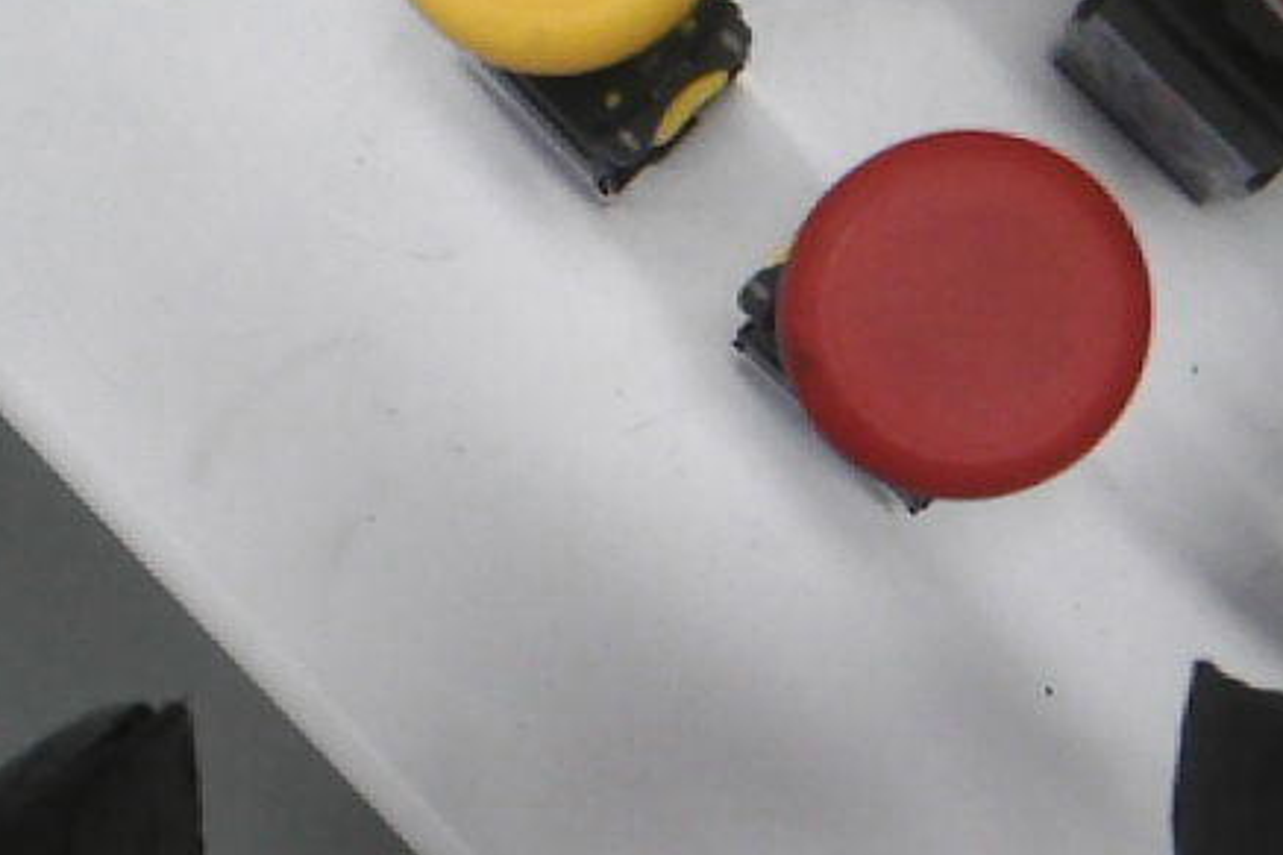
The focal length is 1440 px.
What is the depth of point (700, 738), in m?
0.219
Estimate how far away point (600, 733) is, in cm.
21.9
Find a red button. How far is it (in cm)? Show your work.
Pixel: (964, 298)
Endpoints: (779, 314), (1149, 314)
Size in pixels = 1149 - 779 = 370 px
True size ≈ 3.7 cm
Distance = focal length · true size / size in pixels = 1440 · 3.7 / 370 = 14.4 cm
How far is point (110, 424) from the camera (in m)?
0.221
